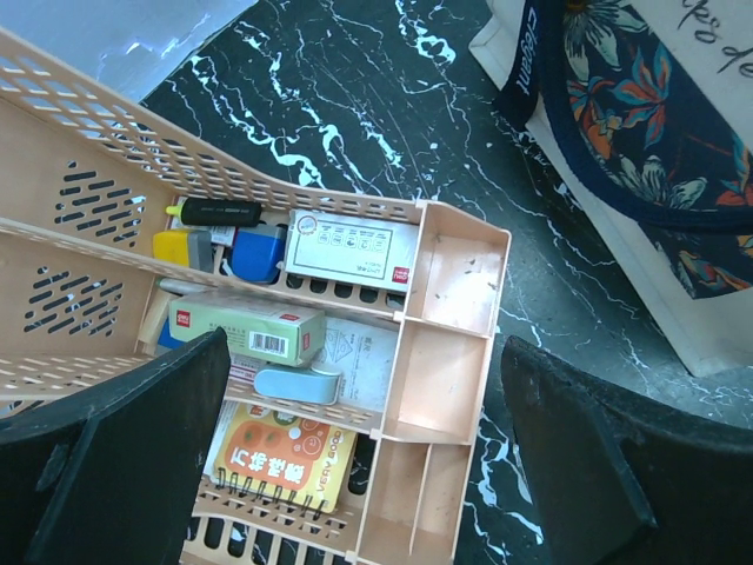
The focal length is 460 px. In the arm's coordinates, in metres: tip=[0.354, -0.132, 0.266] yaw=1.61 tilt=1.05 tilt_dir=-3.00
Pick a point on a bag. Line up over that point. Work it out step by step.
Bag: pixel (639, 134)
Where the gripper would land: (420, 357)
Gap right in the picture ≈ 0.144 m
Gap up in the picture ≈ 0.133 m
Picture right, in the arm's axes = (cos(yaw), sin(yaw)) = (cos(1.61), sin(1.61)) = (-0.039, 0.999)
Picture up, in the arm's axes = (-sin(yaw), cos(yaw)) = (-0.999, -0.039)
Move = gap right · picture right + gap up · picture up = 0.144 · (-0.039, 0.999) + 0.133 · (-0.999, -0.039) = (-0.138, 0.139) m
New position = tip + move = (0.354, -0.132) + (-0.138, 0.139) = (0.216, 0.007) m
Length of the move = √((-0.138)² + 0.139²) = 0.196 m
Lined up to begin with (within 0.02 m)? 0.196 ≥ 0.02, so no
